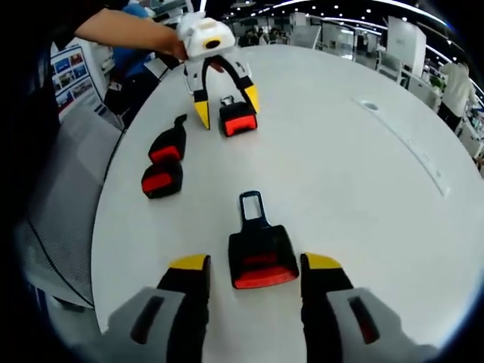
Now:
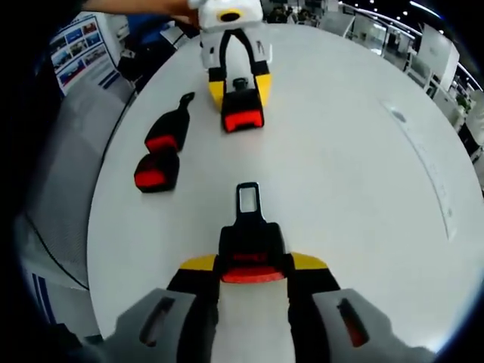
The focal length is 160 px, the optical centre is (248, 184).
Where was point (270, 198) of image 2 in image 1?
[269, 184]
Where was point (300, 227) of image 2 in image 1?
[300, 203]
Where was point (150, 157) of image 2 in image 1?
[155, 166]
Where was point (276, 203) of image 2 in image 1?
[275, 187]
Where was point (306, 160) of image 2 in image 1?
[294, 151]
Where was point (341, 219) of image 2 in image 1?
[335, 191]
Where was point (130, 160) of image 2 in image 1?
[132, 176]
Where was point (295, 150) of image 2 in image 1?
[283, 145]
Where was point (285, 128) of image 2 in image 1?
[271, 130]
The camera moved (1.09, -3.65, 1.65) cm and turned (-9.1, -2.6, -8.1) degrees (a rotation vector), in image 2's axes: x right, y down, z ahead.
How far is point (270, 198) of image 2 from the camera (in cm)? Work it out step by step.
In image 1: (269, 184)
Lens distortion: small
Without the rotation = (269, 184) rotated by (9.1, 2.6, 8.1) degrees = (278, 162)
Parallax in y = 162 - 198 = -36 px
Pixels from centre = 162 - 184 = -22 px
Depth = (focal length × move down - pixels from centre × move ahead) / parallax = (160 × (-3.65) - (-22) × 1.65) / (-36) = (-584 - (-36.3)) / (-36) = -547.7 / (-36) = 15.2 cm
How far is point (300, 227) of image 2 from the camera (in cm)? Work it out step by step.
In image 1: (300, 203)
Lens distortion: small
Without the rotation = (300, 203) rotated by (9.1, 2.6, 8.1) degrees = (306, 185)
Parallax in y = 185 - 227 = -42 px
Pixels from centre = 185 - 184 = 1 px
Depth = (focal length × move down - pixels from centre × move ahead) / parallax = (160 × (-3.65) - 1 × 1.65) / (-42) = (-584 - 1.65) / (-42) = -585.65 / (-42) = 13.9 cm
